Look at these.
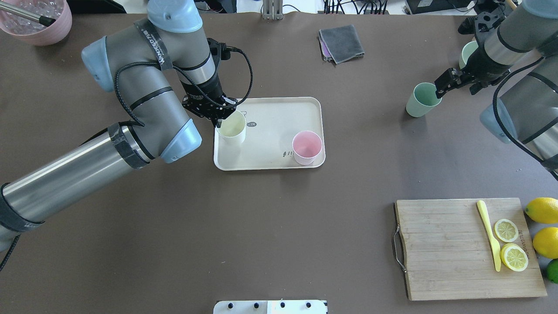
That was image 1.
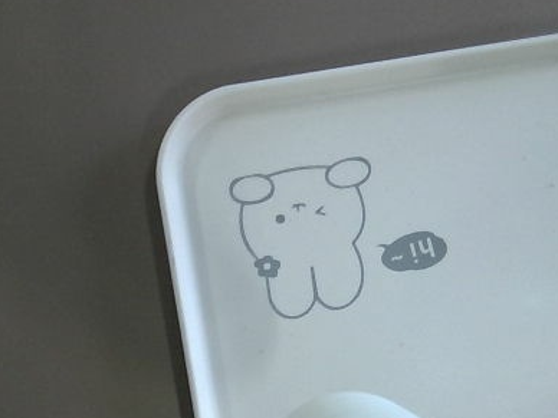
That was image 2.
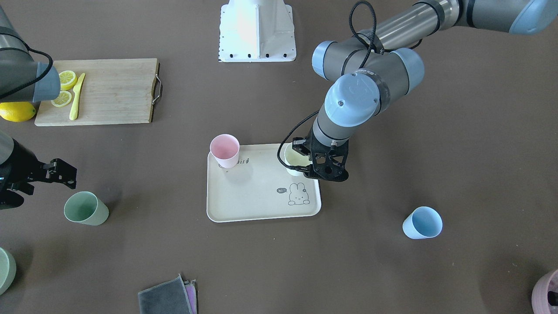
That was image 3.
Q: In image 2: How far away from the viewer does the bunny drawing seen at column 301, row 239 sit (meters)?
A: Around 0.283 m
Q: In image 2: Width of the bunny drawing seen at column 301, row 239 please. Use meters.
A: Around 0.050 m
